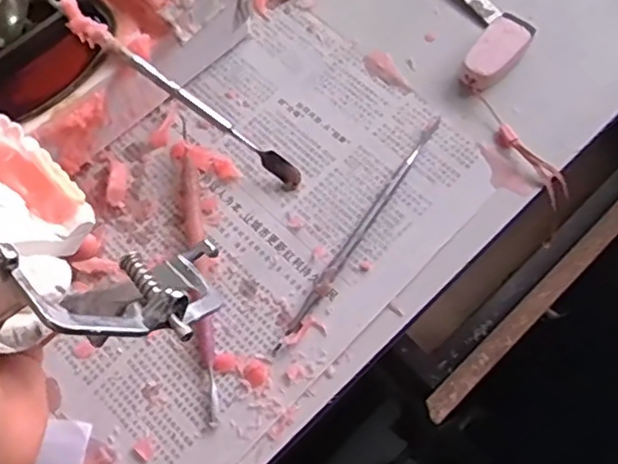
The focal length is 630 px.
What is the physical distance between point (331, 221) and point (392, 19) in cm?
14.8

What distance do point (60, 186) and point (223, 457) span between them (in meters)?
0.150

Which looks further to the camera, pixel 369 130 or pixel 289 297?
pixel 369 130

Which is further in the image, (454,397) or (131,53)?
(454,397)

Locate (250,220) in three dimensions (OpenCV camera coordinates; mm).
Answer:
(-33, -6, 354)

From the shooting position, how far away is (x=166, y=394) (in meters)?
0.315

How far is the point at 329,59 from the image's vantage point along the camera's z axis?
0.403 m

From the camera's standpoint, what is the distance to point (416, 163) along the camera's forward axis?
37.4 cm

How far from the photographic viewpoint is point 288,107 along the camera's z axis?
386 millimetres

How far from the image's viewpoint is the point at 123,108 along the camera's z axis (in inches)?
14.02

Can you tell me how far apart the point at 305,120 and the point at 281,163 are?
41mm

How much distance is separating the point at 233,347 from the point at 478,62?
223mm

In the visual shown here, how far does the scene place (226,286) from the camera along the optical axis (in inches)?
13.32

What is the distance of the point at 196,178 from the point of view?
35.6cm

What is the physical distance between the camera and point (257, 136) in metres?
0.376

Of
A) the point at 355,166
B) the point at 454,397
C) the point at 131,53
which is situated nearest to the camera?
the point at 131,53

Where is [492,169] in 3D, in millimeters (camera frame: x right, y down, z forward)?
(107, -36, 379)

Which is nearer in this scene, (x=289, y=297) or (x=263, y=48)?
(x=289, y=297)

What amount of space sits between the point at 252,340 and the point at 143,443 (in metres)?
0.073

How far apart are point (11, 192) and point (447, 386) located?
0.291 meters

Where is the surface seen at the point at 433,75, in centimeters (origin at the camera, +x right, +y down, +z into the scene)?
(7.7, -9.7, 39.9)

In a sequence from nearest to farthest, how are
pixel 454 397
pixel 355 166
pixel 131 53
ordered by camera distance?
pixel 131 53 → pixel 355 166 → pixel 454 397

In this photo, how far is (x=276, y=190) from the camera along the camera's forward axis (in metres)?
0.361
